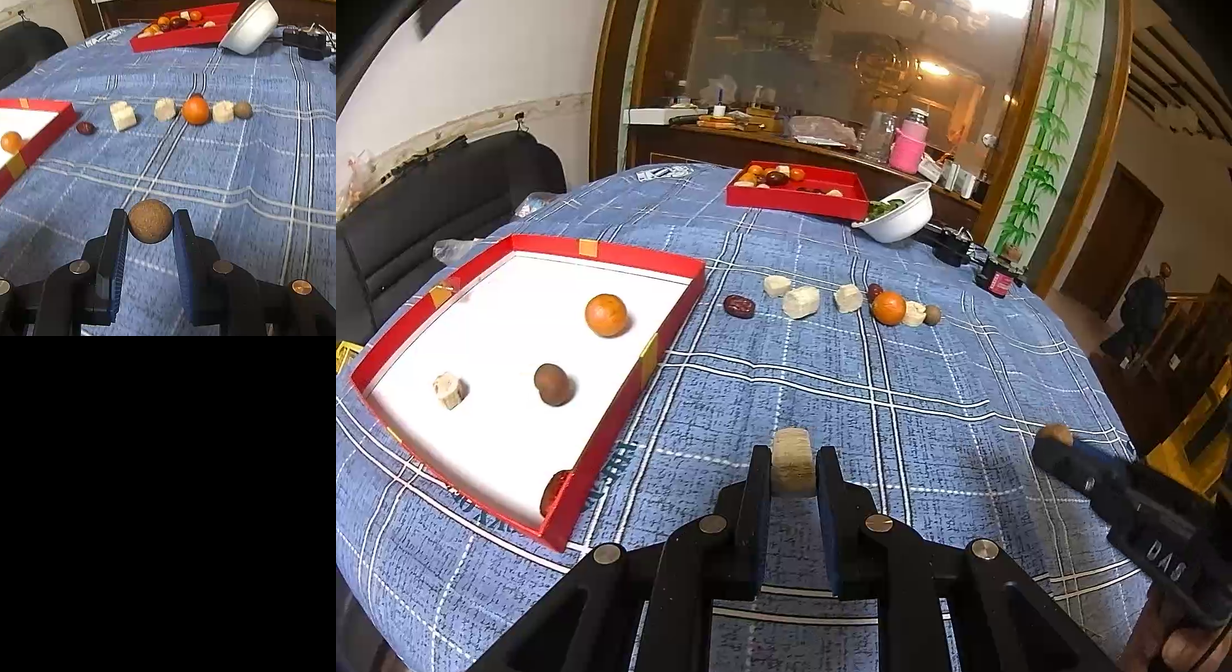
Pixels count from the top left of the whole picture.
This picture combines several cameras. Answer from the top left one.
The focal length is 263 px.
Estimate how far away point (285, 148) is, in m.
0.250
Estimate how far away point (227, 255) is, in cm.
17.8
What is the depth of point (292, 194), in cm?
20.4
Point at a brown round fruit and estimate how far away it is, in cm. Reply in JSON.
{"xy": [151, 221], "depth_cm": 11.1}
